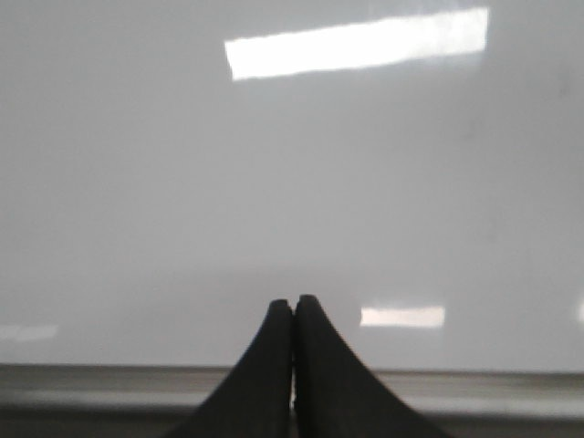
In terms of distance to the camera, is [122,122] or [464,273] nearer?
[464,273]

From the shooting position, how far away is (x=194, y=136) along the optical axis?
239 mm

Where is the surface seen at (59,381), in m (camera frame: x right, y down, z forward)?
(-0.115, 0.084, 0.220)

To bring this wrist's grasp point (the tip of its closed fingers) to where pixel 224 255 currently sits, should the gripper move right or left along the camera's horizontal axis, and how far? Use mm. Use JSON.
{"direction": "left", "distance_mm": 37}

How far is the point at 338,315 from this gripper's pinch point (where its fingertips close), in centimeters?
10.5

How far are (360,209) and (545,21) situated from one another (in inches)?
5.34

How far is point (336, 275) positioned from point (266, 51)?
4.94 inches

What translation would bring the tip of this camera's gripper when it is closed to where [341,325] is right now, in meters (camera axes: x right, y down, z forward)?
(0.022, 0.025, 0.100)

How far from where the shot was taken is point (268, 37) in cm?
24.4

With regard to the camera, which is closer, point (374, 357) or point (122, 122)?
point (374, 357)

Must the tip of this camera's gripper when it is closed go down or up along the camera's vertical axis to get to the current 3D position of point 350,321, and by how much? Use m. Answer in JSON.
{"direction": "down", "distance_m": 0.023}

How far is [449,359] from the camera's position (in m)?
0.212

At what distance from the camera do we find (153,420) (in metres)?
0.220

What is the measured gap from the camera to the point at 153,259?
0.751 feet

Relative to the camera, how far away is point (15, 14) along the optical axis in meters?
0.260

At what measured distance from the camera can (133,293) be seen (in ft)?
0.743

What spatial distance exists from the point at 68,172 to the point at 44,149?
20 mm

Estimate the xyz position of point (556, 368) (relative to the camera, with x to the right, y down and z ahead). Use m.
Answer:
(0.120, 0.073, 0.207)

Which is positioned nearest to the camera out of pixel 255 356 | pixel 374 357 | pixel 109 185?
pixel 255 356

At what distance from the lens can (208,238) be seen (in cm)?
22.9

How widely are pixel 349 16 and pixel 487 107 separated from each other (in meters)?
0.087

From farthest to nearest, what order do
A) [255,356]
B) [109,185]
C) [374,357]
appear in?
[109,185] > [374,357] > [255,356]

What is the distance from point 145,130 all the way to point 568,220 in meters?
0.220

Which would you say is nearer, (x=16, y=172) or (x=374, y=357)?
(x=374, y=357)

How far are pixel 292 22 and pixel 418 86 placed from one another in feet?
0.251

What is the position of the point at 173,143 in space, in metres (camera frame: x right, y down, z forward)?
(-0.065, -0.035, 0.239)

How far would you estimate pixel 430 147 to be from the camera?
0.230 metres
